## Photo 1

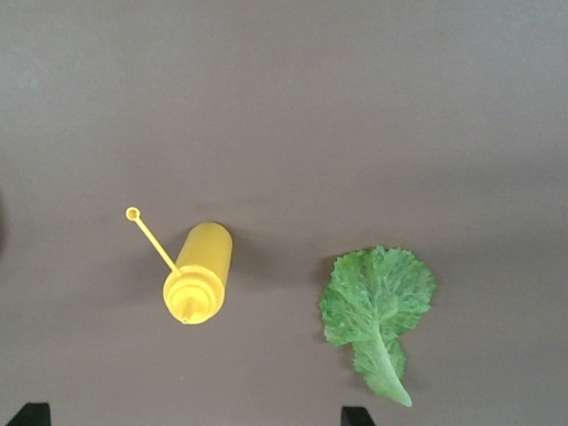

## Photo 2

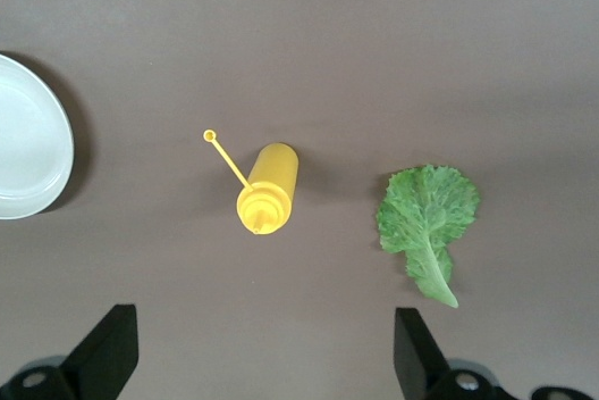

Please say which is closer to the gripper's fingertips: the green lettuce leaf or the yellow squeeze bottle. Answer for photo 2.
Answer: yellow squeeze bottle
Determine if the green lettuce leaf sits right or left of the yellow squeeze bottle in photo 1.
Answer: right
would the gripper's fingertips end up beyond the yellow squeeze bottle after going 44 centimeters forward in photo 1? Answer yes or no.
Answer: Yes.
